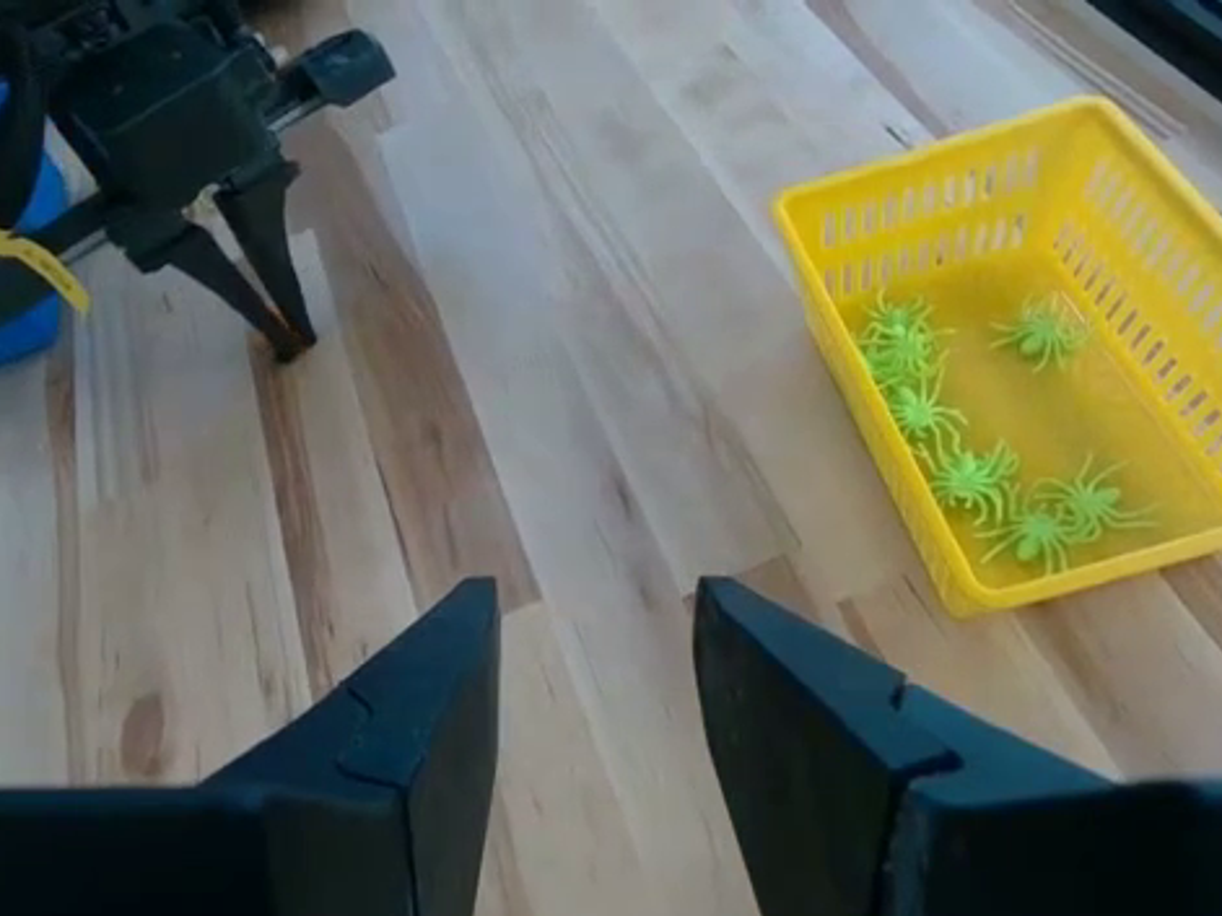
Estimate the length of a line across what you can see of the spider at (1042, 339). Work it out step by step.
Actual span ≈ 2.3 cm
Edges: (1022, 312), (1060, 364)
Apparent span = √((1060 - 1022)² + (364 - 312)²) = 64 px
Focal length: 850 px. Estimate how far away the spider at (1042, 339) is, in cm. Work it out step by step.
Distance from the camera = focal length × actual span / apparent span = 850 × 2.3 / 64 = 30.5 cm
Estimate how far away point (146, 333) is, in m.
0.41
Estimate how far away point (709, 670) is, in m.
0.10
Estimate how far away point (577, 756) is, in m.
0.27
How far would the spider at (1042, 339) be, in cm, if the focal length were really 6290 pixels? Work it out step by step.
Distance from the camera = focal length × actual span / apparent span = 6290 × 2.3 / 64 = 226.0 cm
